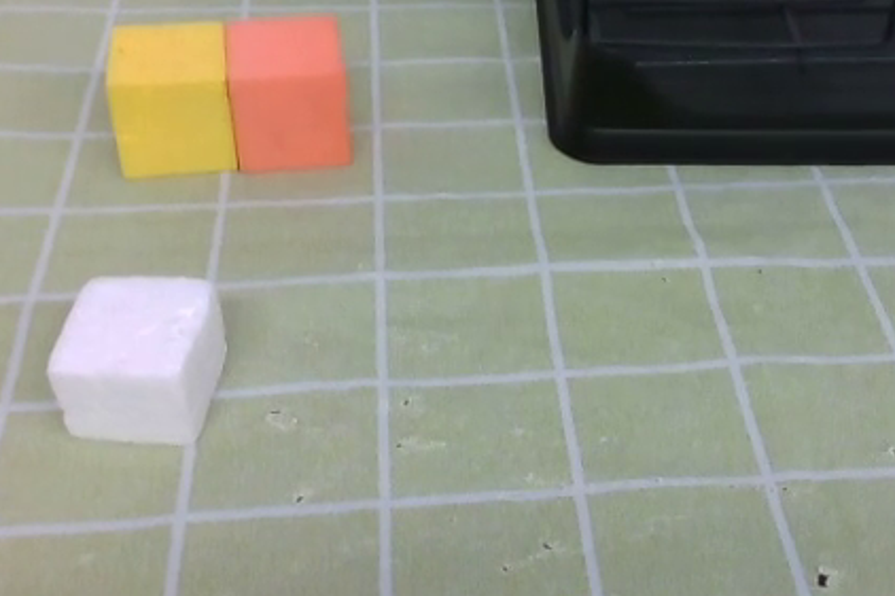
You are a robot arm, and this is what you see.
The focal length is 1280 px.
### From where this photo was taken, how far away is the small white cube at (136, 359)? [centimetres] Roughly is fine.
32 cm

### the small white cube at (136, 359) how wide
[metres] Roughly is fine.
0.04 m

